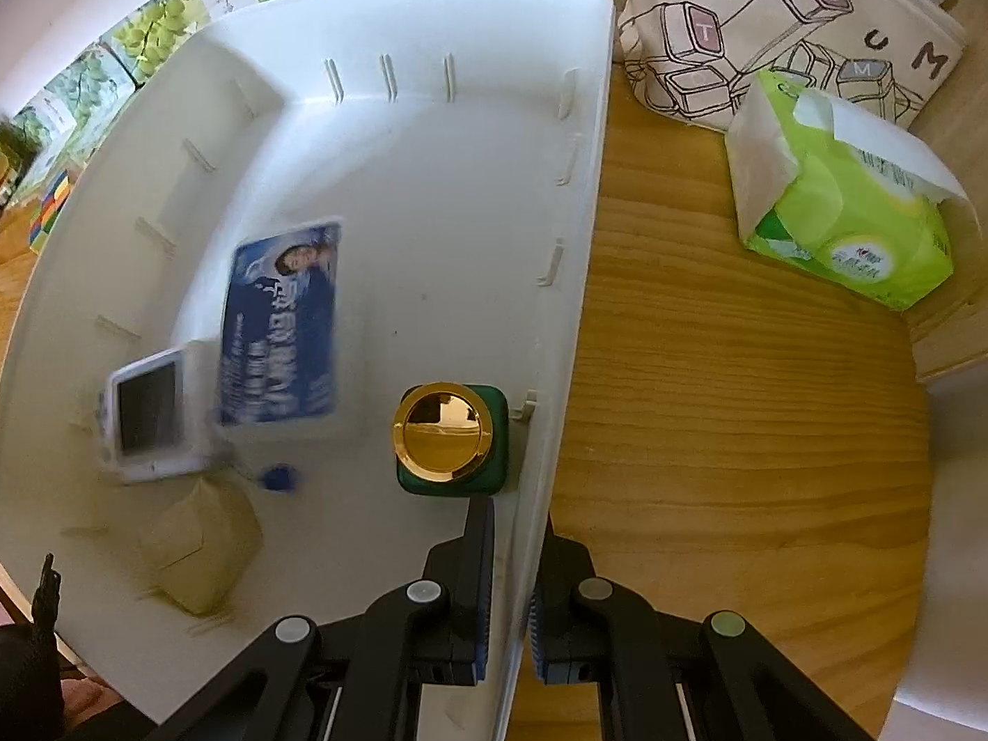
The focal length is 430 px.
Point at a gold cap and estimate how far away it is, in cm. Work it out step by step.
Pixel: (443, 436)
Opposite edges: (392, 432), (493, 432)
Size in pixels = 493 − 392 = 101 px
Actual size ≈ 3.3 cm
Depth = focal length × actual size ÷ size in pixels = 430 × 3.3 ÷ 101 = 14.0 cm
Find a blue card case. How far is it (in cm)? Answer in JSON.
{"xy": [283, 320], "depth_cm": 14.8}
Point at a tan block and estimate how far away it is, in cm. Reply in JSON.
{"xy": [196, 547], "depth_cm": 14.0}
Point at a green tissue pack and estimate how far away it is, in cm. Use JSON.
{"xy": [847, 216], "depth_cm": 14.3}
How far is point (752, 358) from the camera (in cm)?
18.5
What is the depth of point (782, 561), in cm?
16.5
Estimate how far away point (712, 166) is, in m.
0.211
